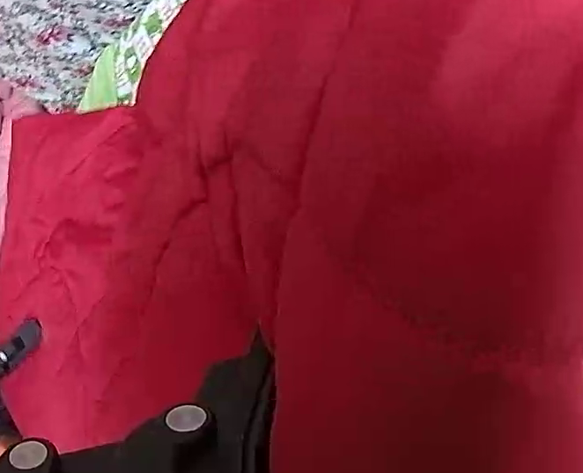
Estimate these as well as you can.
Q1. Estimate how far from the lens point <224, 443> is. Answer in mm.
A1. Close to 83 mm.

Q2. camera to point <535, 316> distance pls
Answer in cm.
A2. Somewhere near 7.0 cm.

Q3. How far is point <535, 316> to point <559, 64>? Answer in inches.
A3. Around 1.6 in.

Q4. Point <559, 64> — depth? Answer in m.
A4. It's about 0.077 m away.

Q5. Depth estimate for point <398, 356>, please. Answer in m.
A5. It's roughly 0.076 m from the lens.

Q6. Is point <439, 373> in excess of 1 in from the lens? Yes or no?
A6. Yes.

